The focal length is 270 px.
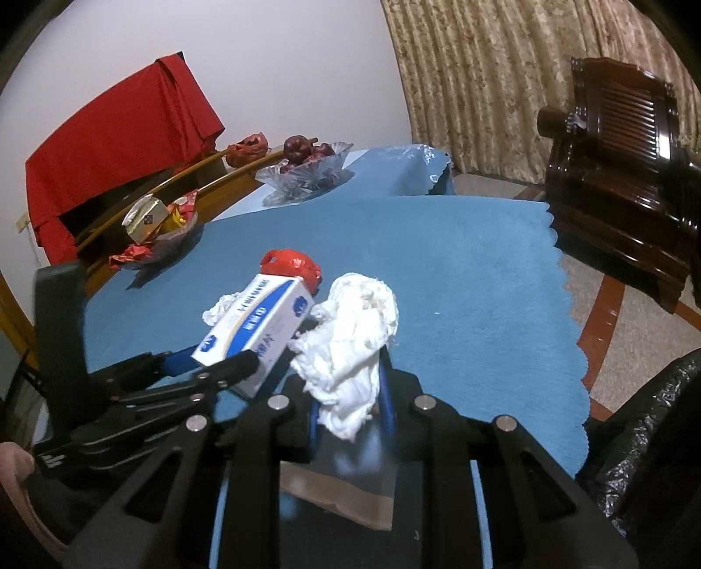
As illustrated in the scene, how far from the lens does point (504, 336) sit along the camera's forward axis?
0.634 ft

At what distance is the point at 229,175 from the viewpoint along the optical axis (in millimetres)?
1168

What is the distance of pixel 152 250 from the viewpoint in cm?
49.3

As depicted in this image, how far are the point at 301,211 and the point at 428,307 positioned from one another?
0.347m

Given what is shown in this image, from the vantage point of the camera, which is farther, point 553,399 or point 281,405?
point 553,399

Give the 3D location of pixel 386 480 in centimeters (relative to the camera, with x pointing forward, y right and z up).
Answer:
(13.4, 2.1, -12.0)

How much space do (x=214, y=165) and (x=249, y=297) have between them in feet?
4.802

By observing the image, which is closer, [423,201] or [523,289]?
[523,289]

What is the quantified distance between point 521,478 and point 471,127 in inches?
89.01

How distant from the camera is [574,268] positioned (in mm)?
827

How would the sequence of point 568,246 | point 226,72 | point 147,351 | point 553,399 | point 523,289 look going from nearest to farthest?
point 553,399 < point 523,289 < point 147,351 < point 568,246 < point 226,72

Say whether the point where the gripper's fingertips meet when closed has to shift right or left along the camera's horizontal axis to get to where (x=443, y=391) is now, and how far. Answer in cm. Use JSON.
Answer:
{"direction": "right", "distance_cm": 6.4}

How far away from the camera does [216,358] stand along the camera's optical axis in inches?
6.94

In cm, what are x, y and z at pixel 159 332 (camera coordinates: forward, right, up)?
(33.3, -29.5, -7.0)

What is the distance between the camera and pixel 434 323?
0.739ft

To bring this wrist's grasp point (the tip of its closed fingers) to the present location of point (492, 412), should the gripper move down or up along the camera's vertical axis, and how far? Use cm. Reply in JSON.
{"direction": "down", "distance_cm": 4.8}

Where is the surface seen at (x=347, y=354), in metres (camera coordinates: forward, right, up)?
(0.106, -0.002, -0.027)

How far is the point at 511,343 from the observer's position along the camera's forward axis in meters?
0.186

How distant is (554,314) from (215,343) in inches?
11.43

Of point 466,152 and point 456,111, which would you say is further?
point 466,152

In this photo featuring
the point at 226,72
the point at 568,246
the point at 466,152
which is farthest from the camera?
the point at 466,152

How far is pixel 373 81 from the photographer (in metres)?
1.747

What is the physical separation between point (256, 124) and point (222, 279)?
60.38 inches

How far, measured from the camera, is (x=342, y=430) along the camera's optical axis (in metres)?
0.097

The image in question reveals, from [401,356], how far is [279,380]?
0.346 ft

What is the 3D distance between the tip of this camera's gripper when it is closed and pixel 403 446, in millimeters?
67

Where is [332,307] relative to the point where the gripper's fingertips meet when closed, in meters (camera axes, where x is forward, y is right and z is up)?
(0.003, -0.011, 0.027)
